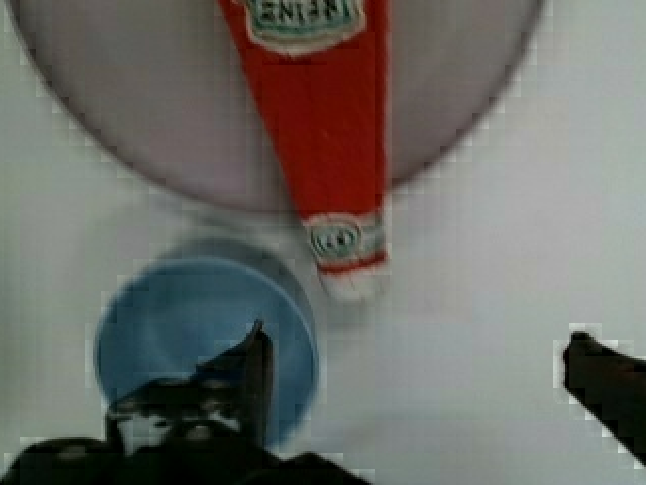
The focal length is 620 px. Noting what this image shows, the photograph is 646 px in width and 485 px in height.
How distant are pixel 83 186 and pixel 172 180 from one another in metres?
0.05

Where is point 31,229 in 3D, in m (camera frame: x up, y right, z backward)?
(0.007, -0.150, -0.315)

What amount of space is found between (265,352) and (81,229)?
20.6 cm

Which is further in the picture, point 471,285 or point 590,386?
point 471,285

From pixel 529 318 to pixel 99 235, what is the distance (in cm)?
22.1

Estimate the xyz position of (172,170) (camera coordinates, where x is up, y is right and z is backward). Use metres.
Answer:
(0.037, -0.077, -0.317)

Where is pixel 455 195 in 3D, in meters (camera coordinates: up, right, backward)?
(0.024, 0.067, -0.321)

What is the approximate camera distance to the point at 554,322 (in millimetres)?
315

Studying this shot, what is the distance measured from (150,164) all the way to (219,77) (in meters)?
0.06

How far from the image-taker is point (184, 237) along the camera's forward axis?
319 millimetres

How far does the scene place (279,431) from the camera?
30.4cm

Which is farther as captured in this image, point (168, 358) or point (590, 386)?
point (168, 358)

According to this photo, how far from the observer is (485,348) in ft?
1.02

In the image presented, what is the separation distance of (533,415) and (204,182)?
0.654 feet

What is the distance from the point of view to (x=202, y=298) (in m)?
0.32

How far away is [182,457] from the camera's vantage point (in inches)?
3.80

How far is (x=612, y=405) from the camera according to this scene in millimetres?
152

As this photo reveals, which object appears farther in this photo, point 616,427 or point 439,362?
point 439,362

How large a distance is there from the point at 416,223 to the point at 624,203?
104 millimetres

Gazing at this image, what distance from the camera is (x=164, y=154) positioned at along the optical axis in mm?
316

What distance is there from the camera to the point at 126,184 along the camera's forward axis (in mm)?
318
